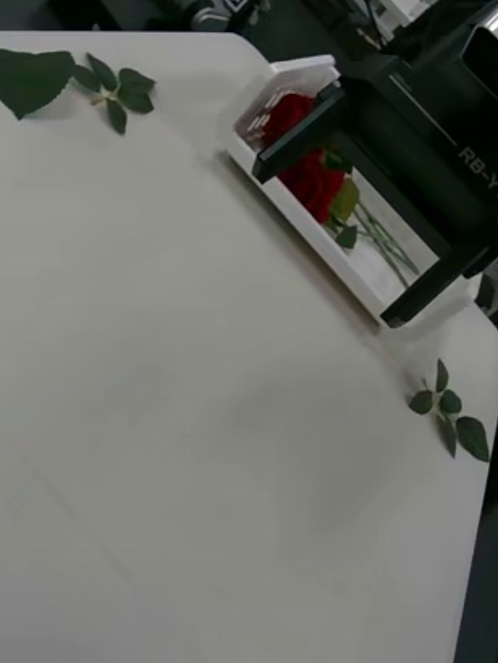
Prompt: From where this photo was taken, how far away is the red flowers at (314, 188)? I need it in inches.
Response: 30.5 inches.

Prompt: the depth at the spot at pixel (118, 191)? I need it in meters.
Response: 0.608 meters.

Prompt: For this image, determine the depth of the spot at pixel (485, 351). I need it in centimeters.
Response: 103.0 centimeters.

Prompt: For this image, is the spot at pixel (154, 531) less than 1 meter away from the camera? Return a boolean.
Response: True

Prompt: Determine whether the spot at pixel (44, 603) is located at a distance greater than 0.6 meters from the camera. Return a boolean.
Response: False

